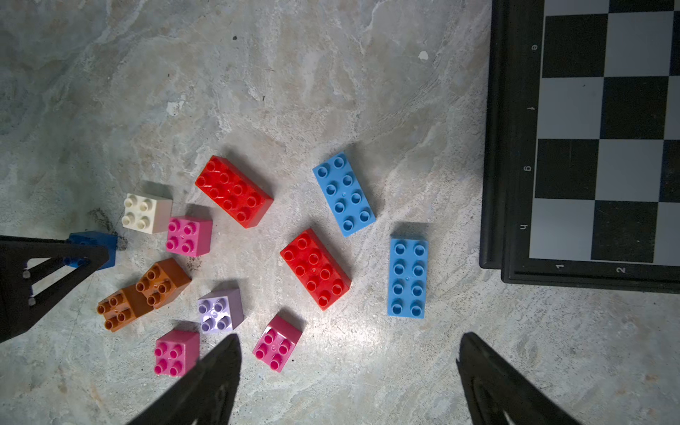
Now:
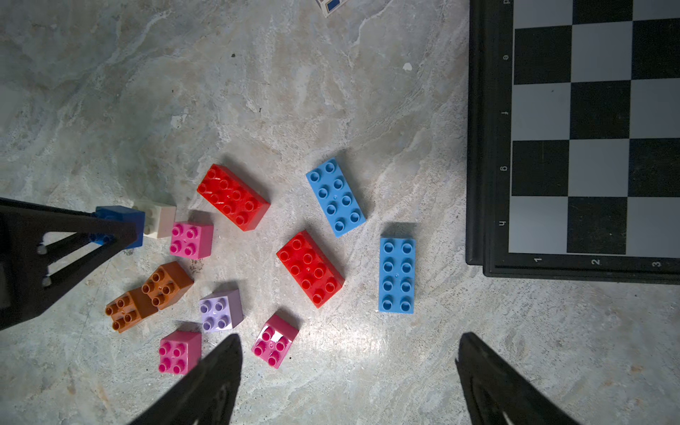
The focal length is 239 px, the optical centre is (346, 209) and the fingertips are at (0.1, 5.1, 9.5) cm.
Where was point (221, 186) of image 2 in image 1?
[222, 179]
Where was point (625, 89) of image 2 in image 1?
[662, 86]
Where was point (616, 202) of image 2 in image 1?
[646, 207]
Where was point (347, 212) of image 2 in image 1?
[356, 211]
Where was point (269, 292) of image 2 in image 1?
[271, 291]
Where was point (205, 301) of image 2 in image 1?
[204, 301]
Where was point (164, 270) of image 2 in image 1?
[159, 267]
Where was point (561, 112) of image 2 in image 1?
[591, 109]
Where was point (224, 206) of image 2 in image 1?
[224, 201]
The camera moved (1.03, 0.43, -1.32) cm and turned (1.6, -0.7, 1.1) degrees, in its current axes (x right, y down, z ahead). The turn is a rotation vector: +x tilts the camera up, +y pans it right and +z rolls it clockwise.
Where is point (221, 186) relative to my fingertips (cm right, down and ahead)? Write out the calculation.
Match in image 1: (222, 179)
Lens distortion: small
Without the rotation = (222, 179) rotated by (-1.6, 0.7, -1.1) degrees = (226, 188)
Parallax in x = 226 − 221 = 5 px, too small to triangulate
Depth by eye ≈ 22.8 cm
Right of the camera = (x − centre x) × depth / focal length = (221 − 346) × 22.8 / 239 = -11.9 cm
Down from the camera = (y − centre y) × depth / focal length = (186 − 209) × 22.8 / 239 = -2.2 cm
Offset = (right, down, depth) − fingertips = (-11.9, -2.2, 22.8) − (0.1, 5.1, 9.5) = (-12.0, -7.3, 13.3) cm
Is that point where the fingertips would close? no
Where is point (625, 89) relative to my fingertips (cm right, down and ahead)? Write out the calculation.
Match in image 1: (662, 86)
Lens distortion: small
Without the rotation = (662, 86) rotated by (-1.6, 0.7, -1.1) degrees = (663, 86)
Parallax in x = 663 − 625 = 38 px
Pixels from centre = 663 − 346 = 317 px
Depth = (focal length × move right − pixels from centre × move ahead) / parallax = (239 × 1.03 − 317 × (-1.32)) / 38 = (246.17 − (-418.44)) / 38 = 664.61 / 38 = 17.5 cm
Right of the camera ≈ 20.5 cm
Down from the camera ≈ -8.2 cm
Offset = (right, down, depth) − fingertips = (20.5, -8.2, 17.5) − (0.1, 5.1, 9.5) = (20.4, -13.3, 8.0) cm
Is that point where the fingertips would close? no
